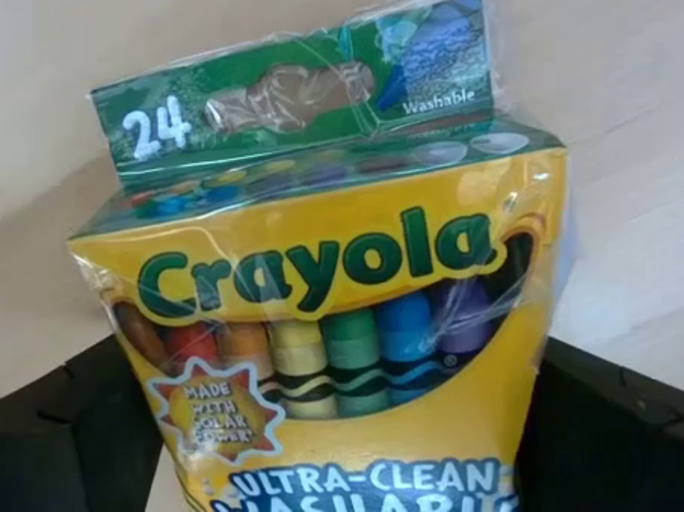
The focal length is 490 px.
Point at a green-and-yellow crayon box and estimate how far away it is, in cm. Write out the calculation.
Position in the image: (317, 248)
Endpoints: (73, 253), (557, 253)
Size in the image = 557 − 73 = 484 px
True size ≈ 7.0 cm
Depth = focal length × true size ÷ size in the image = 490 × 7.0 ÷ 484 = 7.1 cm
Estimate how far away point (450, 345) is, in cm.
7.0
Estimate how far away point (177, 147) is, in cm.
8.6
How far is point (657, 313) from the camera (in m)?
0.117
